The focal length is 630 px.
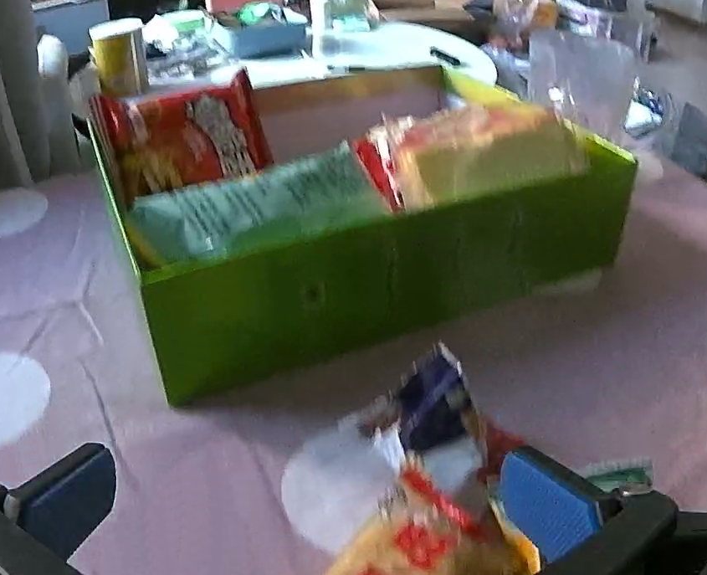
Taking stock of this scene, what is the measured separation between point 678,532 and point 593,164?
31.0cm

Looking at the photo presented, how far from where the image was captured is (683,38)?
11.093ft

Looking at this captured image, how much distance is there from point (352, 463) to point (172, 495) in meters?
0.072

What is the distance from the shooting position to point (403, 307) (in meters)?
0.296

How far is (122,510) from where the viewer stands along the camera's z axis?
21.9cm

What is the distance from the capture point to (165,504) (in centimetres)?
22.3

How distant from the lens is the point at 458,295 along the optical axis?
1.017 feet

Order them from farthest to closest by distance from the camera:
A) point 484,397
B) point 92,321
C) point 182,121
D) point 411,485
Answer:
point 182,121
point 92,321
point 484,397
point 411,485

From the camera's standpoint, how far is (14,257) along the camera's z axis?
36.2cm

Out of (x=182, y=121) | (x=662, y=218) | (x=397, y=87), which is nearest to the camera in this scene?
(x=182, y=121)

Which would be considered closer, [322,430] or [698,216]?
[322,430]

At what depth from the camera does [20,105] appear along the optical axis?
57.7cm

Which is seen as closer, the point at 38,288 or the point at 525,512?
the point at 525,512

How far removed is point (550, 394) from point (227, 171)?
9.28 inches

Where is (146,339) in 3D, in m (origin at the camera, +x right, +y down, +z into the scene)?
(-0.103, 0.026, 0.301)

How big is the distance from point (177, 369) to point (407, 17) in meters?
2.234

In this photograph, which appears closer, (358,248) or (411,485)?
(411,485)

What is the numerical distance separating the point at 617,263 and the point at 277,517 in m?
0.257

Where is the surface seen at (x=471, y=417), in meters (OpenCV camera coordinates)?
(0.042, 0.046, 0.218)

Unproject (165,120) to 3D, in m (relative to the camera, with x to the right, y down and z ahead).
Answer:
(-0.114, -0.104, 0.364)

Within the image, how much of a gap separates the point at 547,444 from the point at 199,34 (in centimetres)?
104.7

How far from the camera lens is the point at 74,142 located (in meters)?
0.800

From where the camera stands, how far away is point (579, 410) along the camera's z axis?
0.267 meters
